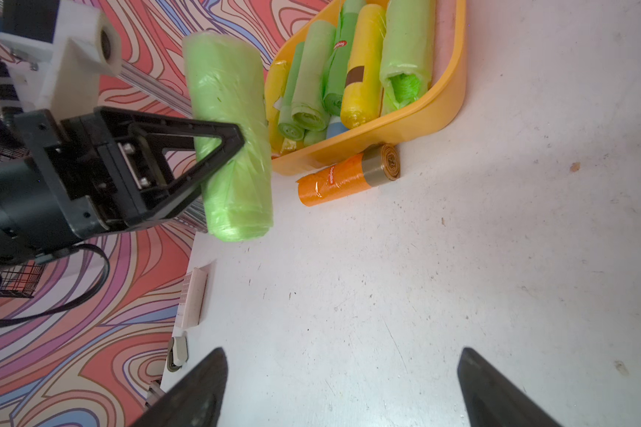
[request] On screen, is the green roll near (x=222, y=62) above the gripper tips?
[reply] Yep.
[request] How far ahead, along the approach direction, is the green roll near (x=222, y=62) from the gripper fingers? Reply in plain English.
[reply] The approach depth from the fingertips to the green roll near (x=222, y=62) is about 15.7 centimeters.
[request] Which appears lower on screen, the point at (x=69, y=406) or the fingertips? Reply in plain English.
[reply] In the picture, the point at (x=69, y=406) appears lower than the fingertips.
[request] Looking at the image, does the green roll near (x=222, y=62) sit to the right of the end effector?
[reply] Nope.
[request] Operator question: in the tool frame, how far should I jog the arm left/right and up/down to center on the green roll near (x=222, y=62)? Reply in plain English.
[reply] To center the green roll near (x=222, y=62) on the tool axis, the gripper moves 9.3 centimeters to the left and 10.5 centimeters up.
